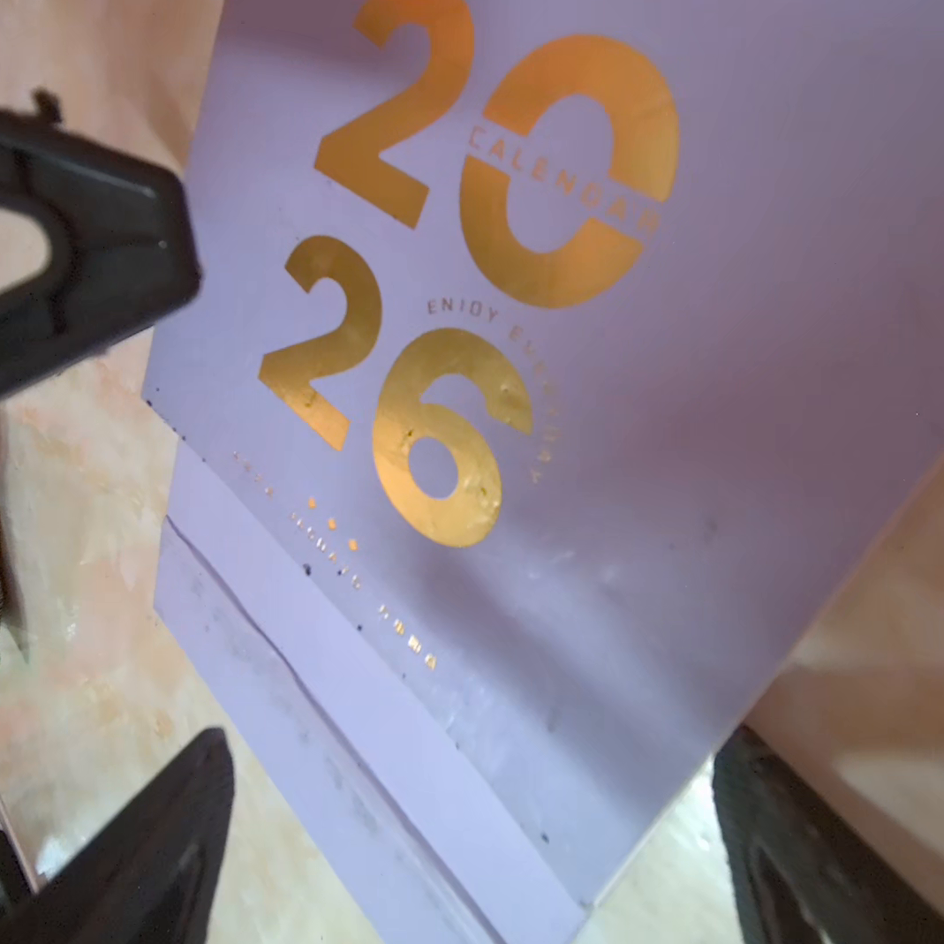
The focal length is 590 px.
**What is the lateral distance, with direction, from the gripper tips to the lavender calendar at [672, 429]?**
3.3 cm to the right.

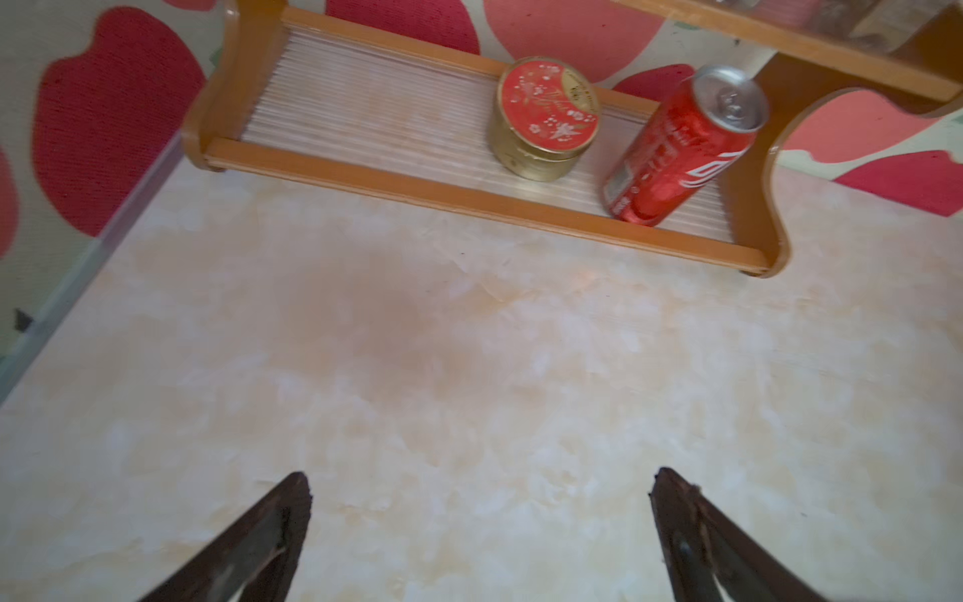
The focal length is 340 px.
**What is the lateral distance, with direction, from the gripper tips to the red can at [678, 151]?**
14.2 cm to the right.

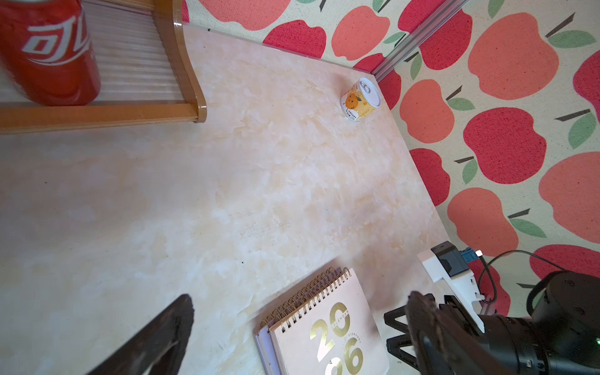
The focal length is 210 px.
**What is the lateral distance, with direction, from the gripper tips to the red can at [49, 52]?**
18.2 cm to the left.

